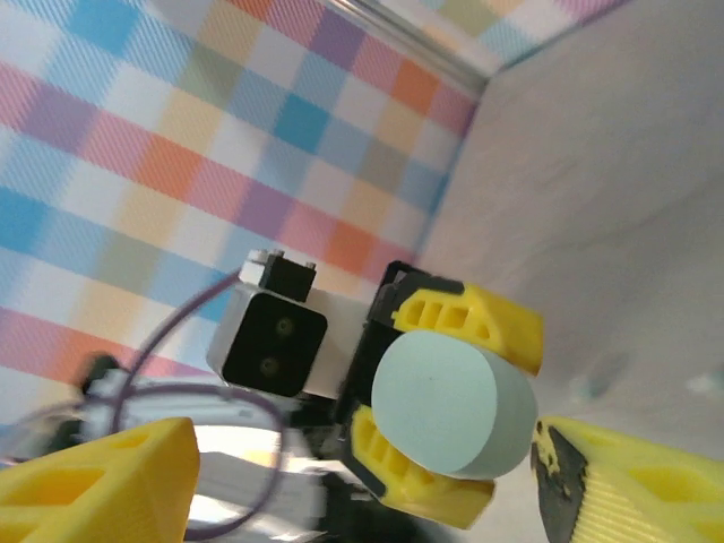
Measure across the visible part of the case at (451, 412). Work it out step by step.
Physical size ≈ 4.0 cm
Opposite edges: (430, 471), (476, 346)
Apparent size = √((476 - 430)² + (471 - 346)²) = 133 px
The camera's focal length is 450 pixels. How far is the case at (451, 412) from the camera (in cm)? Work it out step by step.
Distance = focal length · physical size / apparent size = 450 · 4.0 / 133 = 13.5 cm
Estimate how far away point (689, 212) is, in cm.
39.3
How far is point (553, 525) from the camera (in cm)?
8.3
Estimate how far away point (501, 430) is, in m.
0.12
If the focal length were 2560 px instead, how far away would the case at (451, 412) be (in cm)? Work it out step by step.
Distance = focal length · physical size / apparent size = 2560 · 4.0 / 133 = 77.0 cm
